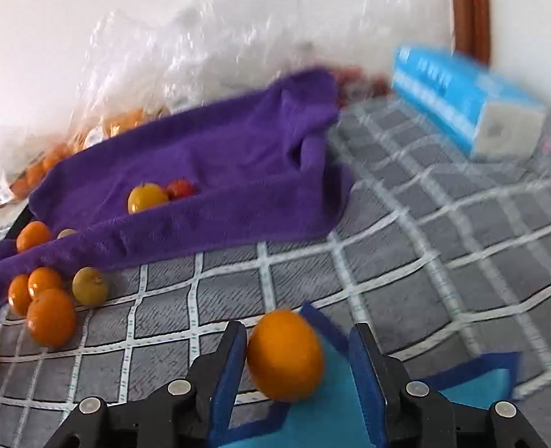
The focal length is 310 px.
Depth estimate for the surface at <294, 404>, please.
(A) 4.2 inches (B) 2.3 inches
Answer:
A
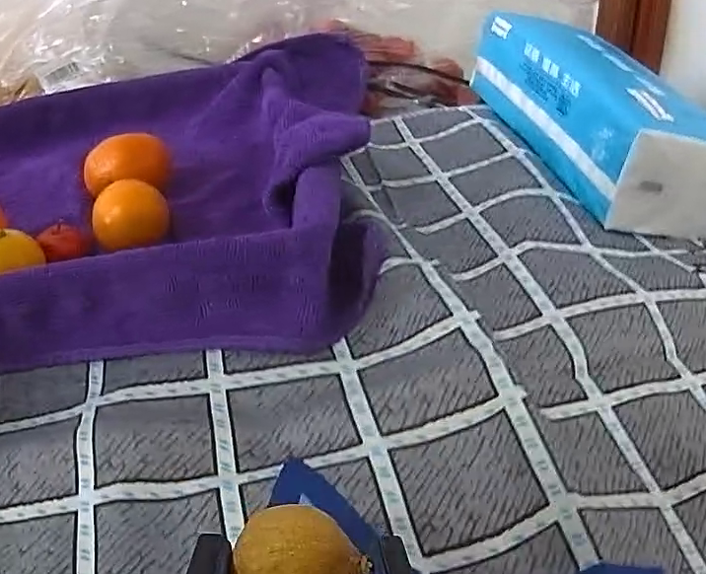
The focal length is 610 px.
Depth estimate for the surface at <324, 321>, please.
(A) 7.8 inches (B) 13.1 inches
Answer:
A
